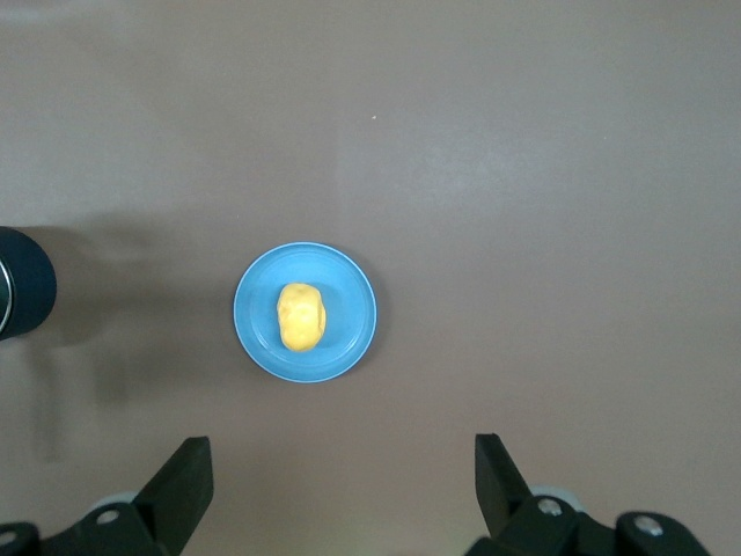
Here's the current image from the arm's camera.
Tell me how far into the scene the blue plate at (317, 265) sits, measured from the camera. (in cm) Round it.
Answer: 63 centimetres
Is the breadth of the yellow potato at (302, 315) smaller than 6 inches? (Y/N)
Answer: Y
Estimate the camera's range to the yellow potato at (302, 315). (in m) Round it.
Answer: 0.58 metres
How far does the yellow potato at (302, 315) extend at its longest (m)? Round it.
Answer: 0.09 metres
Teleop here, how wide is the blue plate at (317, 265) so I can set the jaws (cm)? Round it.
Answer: 20 centimetres
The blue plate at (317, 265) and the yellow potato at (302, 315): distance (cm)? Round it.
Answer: 8 centimetres
